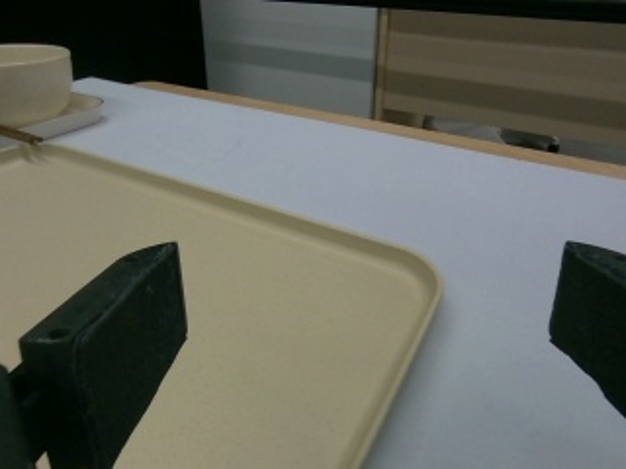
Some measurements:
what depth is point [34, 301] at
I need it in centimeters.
around 22.6 cm

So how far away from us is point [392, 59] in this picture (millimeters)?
around 1418 mm

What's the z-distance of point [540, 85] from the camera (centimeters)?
around 123.3 cm

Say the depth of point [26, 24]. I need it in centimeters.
around 104.1 cm

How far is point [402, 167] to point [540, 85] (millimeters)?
around 1121 mm

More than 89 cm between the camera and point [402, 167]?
no

